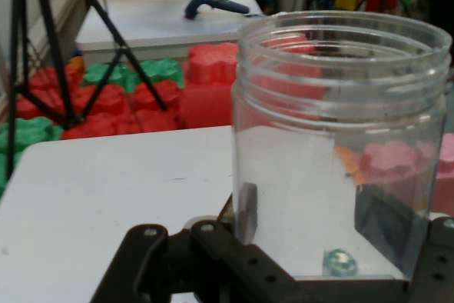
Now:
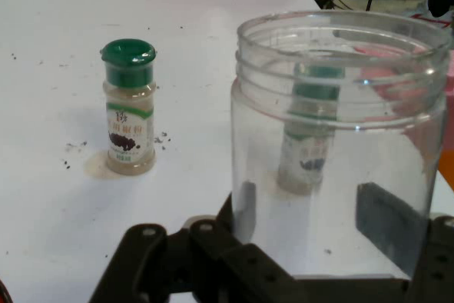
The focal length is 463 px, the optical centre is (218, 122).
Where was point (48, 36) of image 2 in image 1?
[136, 198]
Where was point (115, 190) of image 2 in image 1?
out of view
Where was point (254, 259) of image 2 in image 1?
on the gripper
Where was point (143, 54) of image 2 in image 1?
hidden
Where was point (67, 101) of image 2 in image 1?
hidden
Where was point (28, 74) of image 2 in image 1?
hidden
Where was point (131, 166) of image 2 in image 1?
out of view
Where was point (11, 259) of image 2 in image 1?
out of view
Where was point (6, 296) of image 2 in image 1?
out of view
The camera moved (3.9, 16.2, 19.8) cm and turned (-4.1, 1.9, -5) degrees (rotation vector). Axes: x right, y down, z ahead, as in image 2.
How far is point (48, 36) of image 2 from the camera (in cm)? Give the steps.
In image 1: (136, 198)
Lens distortion: small
With the camera's turn undone = (136, 198) rotated by (4.1, -1.9, 5) degrees = (116, 157)
Parallax in y = 157 − 36 = 121 px
Pixels from centre = 157 − 122 = 35 px
Depth = (focal length × move down − pixels from centre × move ahead) ÷ parallax = (463 × 16.2 − 35 × 19.8) ÷ 121 = (7500.6 − 693) ÷ 121 = 6807.6 ÷ 121 = 56.3 cm
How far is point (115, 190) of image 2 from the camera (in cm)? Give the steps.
In image 1: out of view, so can't triangulate
Depth by eye ≈ 35.5 cm
